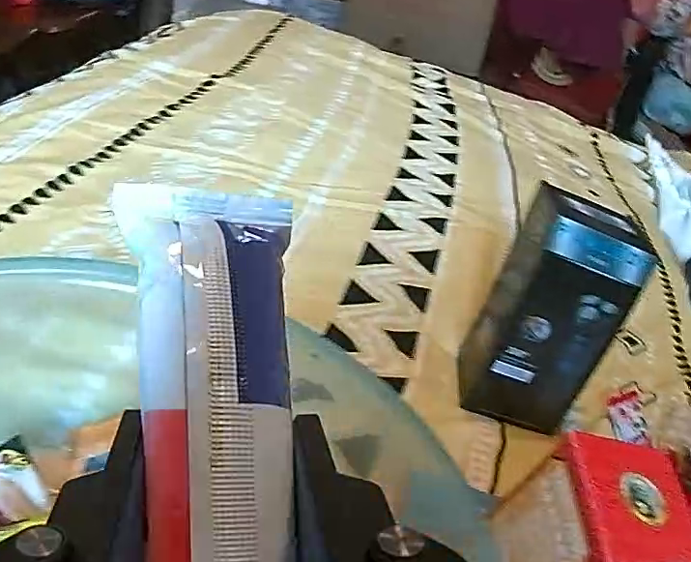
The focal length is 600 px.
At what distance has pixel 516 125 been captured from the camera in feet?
3.686

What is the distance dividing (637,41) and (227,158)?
1458mm

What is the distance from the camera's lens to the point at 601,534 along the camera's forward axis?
0.710 feet

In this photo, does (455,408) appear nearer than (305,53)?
Yes

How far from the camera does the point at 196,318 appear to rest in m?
0.107

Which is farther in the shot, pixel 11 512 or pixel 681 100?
pixel 681 100

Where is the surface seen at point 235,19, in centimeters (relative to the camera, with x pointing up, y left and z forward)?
(56.5, 22.0, 118.4)

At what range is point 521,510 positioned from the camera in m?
0.272

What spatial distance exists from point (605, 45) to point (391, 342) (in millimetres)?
1419

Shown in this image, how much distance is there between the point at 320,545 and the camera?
0.082 meters

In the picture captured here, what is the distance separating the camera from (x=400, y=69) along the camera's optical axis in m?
1.213

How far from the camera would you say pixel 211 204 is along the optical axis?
0.125m

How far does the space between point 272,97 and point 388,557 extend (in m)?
0.863

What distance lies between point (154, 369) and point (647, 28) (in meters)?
1.865

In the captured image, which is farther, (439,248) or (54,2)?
(54,2)

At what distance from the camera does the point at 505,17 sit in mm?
1544

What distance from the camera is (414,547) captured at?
79 mm

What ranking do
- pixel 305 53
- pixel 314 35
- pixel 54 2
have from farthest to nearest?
pixel 54 2 → pixel 314 35 → pixel 305 53

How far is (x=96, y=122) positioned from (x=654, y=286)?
78.3 cm

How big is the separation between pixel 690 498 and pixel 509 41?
1464 millimetres

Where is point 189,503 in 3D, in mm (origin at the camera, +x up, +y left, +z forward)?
(-37, 25, 92)

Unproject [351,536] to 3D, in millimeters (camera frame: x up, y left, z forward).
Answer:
(-38, -2, 84)

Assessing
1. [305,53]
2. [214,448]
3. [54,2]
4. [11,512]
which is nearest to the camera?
[214,448]
